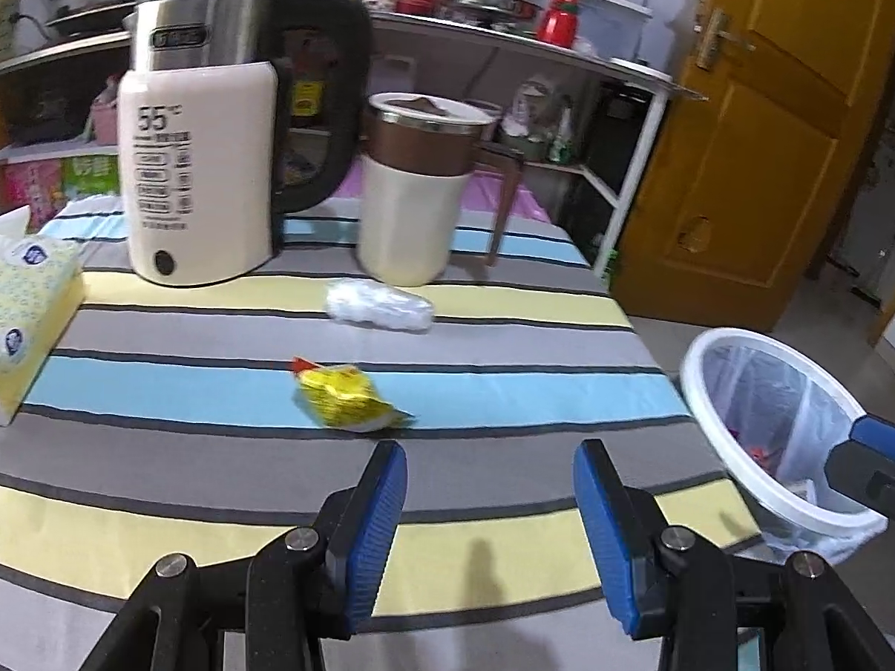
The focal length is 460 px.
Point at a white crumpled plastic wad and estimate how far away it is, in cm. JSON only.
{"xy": [381, 305], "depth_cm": 29.4}
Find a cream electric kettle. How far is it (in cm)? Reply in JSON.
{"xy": [202, 162], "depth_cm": 24.4}
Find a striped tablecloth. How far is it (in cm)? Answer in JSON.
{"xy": [128, 503], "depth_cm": 15.4}
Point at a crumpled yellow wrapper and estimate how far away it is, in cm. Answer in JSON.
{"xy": [343, 397], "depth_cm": 20.9}
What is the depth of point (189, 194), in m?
0.251
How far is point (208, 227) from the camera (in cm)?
27.3
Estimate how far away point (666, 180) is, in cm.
117.1
